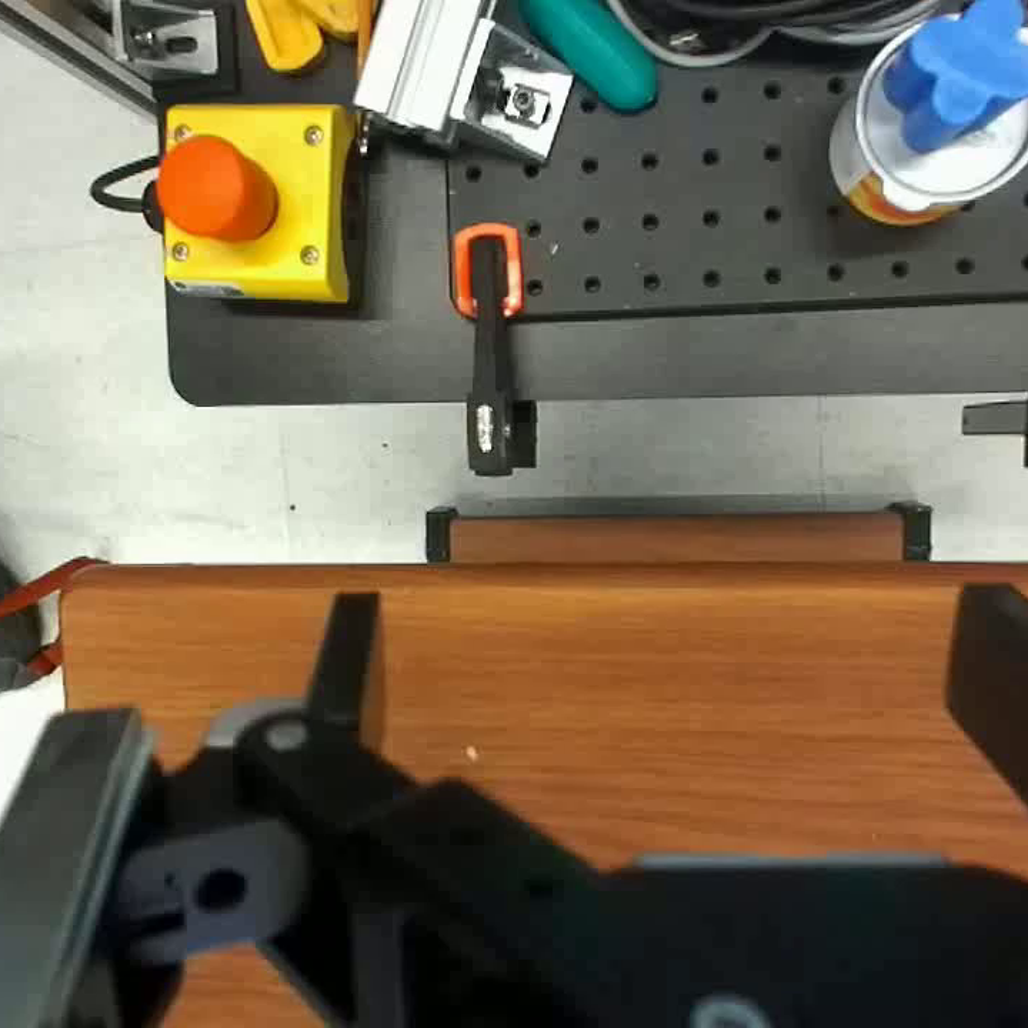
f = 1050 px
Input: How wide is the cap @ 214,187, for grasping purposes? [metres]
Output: Approximately 0.046 metres.
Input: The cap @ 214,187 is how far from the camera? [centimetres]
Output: Approximately 41.2 centimetres.
